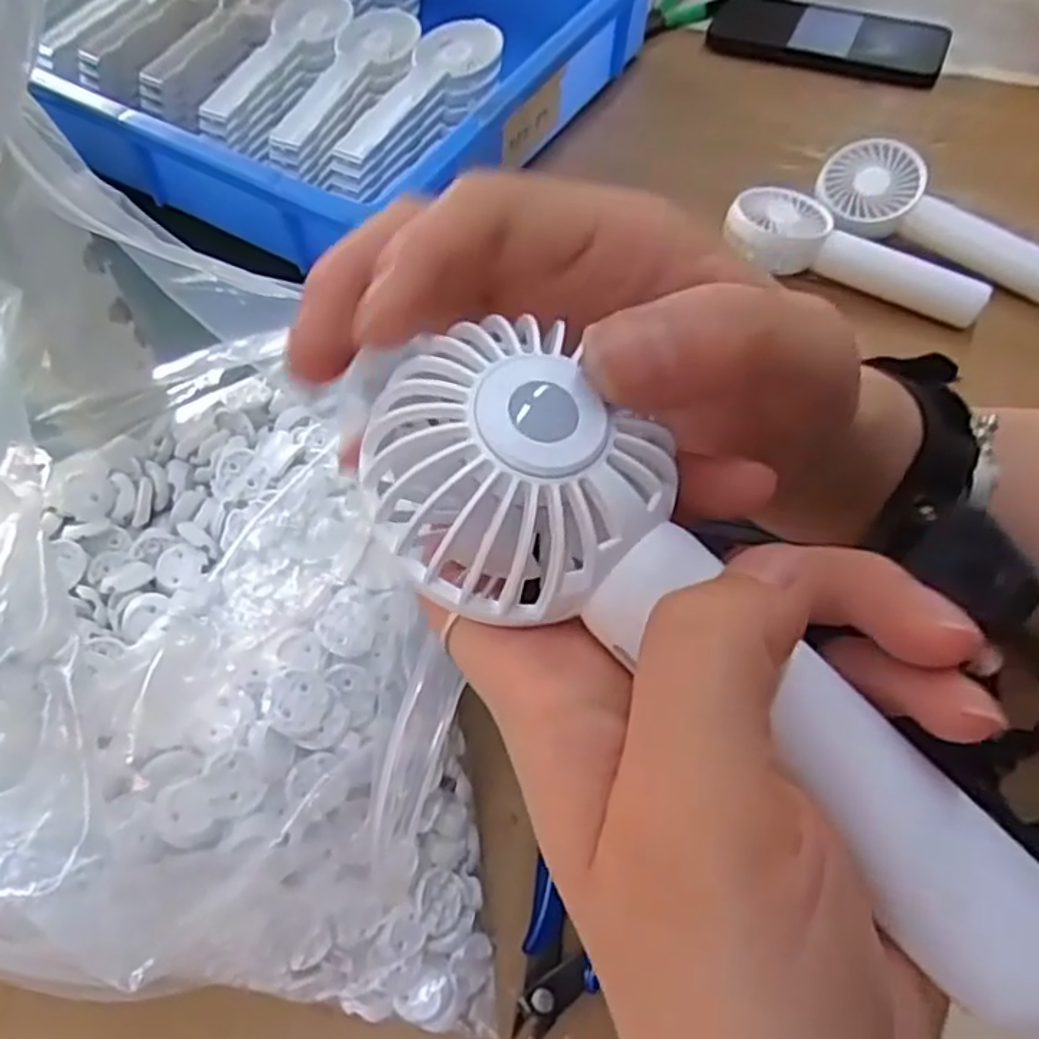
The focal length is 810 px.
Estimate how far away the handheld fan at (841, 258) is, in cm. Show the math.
Edges: (729, 205), (974, 326)
True size: about 16.0 cm
Size in the image = sqrt((974 - 729)^2 + (326 - 205)^2) = 273 px
Distance from the camera = focal length * true size / size in the image = 810 * 16.0 / 273 = 47.5 cm
